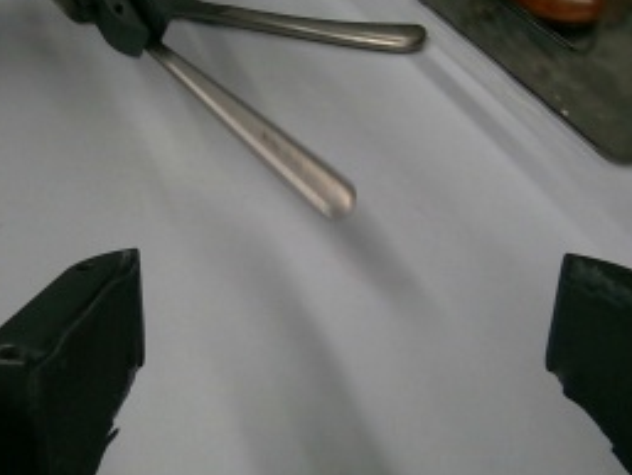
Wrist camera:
Camera-to-pixel (x=13, y=43) range? I need it in inches.
11.7 in
Which has more distance from the camera: pixel (x=220, y=449) or pixel (x=102, y=114)?
pixel (x=102, y=114)
Farther one, pixel (x=547, y=230) or pixel (x=134, y=271)?
pixel (x=547, y=230)
